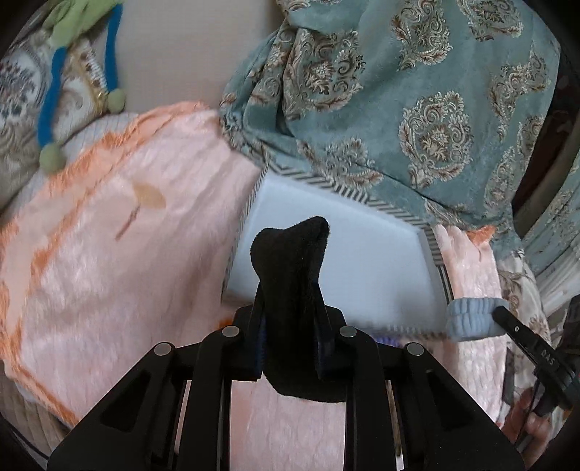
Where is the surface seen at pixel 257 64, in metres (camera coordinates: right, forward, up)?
(-0.057, 0.332, 0.332)

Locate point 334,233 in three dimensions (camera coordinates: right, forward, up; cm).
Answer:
(7.0, 32.7, 0.7)

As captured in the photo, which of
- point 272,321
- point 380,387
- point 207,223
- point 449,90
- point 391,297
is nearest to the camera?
point 380,387

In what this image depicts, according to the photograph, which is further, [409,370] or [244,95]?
[244,95]

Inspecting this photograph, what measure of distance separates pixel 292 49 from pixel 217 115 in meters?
0.20

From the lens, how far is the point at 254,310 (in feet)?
0.30

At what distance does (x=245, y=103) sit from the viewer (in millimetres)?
374

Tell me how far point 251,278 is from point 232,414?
0.480ft

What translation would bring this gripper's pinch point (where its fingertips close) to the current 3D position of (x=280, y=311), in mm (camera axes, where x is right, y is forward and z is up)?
(-3, -30, 0)

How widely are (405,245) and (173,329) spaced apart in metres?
0.38

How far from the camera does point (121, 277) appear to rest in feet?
0.64

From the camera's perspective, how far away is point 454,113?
1.149 ft

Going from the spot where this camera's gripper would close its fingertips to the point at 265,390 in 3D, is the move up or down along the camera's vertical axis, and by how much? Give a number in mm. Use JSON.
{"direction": "down", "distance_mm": 108}

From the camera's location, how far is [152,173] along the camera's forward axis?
0.969ft

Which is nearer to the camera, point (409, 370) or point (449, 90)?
point (409, 370)

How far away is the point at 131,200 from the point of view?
25.9cm

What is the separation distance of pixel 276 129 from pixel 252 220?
24.2cm

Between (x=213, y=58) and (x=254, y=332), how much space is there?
55.6 cm

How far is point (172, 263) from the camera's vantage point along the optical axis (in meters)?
0.20

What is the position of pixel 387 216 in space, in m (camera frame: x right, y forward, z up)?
(0.184, 0.381, 0.039)

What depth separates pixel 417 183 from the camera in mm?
440

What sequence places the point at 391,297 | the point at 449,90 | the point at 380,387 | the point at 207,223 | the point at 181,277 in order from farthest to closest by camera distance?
the point at 449,90
the point at 391,297
the point at 207,223
the point at 181,277
the point at 380,387

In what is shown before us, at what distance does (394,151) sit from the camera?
16.33 inches

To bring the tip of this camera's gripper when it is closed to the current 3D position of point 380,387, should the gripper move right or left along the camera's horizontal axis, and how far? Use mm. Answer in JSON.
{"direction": "right", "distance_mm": 27}

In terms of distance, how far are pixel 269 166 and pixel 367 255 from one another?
0.20 meters

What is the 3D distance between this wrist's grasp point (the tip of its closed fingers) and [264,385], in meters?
0.12

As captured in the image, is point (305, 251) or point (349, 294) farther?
point (349, 294)
